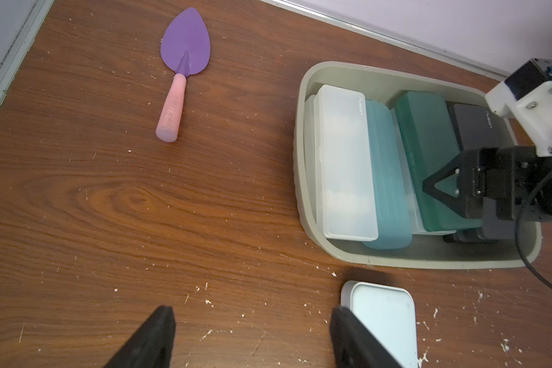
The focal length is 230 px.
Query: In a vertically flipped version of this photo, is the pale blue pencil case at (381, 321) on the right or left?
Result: right
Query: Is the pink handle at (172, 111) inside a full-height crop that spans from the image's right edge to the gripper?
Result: no
